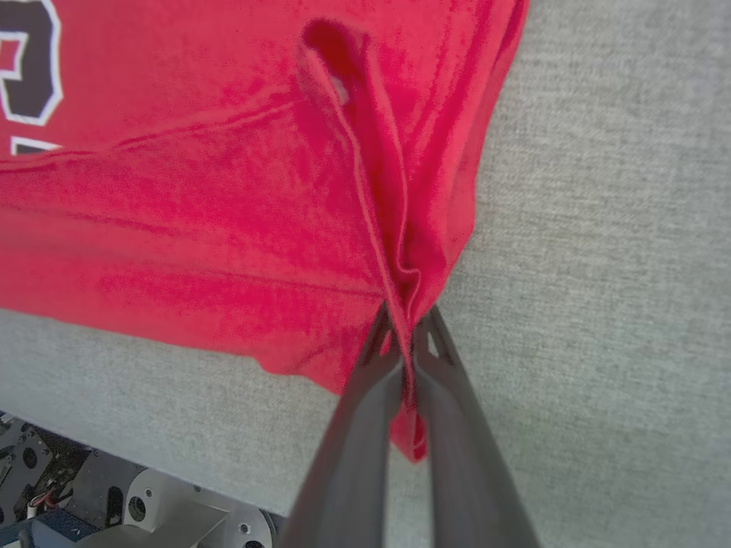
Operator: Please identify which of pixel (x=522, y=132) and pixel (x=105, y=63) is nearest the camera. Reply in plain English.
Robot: Pixel (x=522, y=132) is in front.
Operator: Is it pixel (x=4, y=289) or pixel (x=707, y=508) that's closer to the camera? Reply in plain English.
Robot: Pixel (x=707, y=508) is nearer.
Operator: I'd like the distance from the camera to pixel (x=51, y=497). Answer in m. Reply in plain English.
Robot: Somewhere near 0.462 m.
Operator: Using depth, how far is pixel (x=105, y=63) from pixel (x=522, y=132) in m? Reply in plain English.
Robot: Best guess: 0.132 m.
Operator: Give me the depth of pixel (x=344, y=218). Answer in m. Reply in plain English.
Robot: It's about 0.108 m away.
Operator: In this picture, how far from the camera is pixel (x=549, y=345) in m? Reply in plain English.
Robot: Roughly 0.100 m from the viewpoint.
